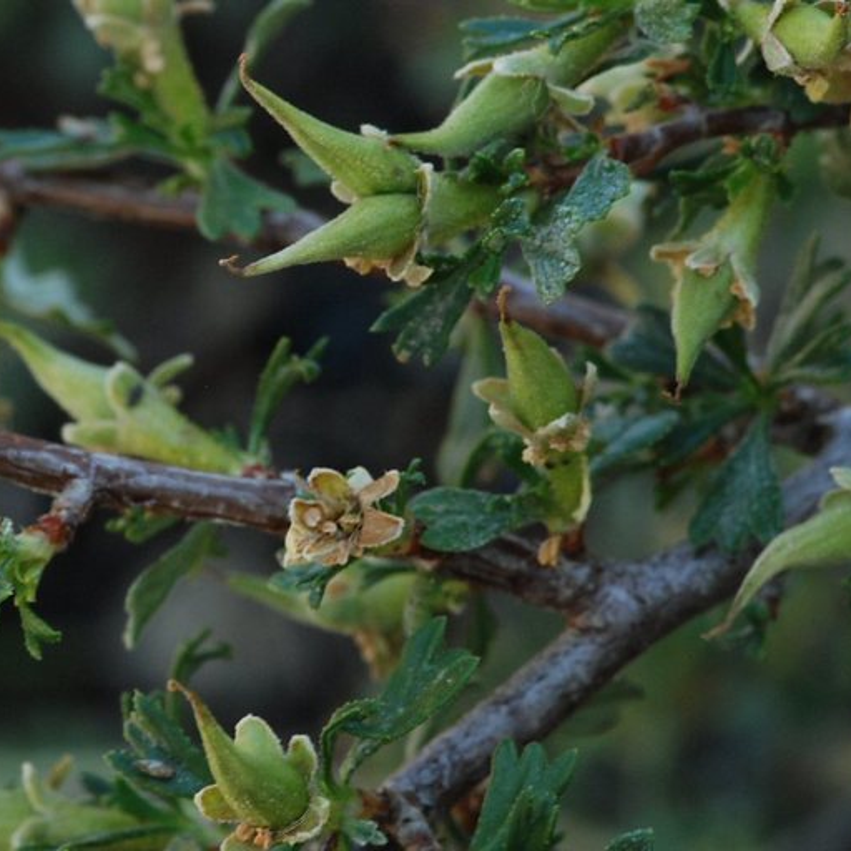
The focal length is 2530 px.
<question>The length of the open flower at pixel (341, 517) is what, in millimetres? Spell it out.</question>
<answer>Ten millimetres.</answer>
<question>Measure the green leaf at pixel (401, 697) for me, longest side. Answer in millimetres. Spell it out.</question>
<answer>Thirteen millimetres.</answer>
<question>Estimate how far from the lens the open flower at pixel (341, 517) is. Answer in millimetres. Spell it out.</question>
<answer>One hundred eighty-five millimetres.</answer>
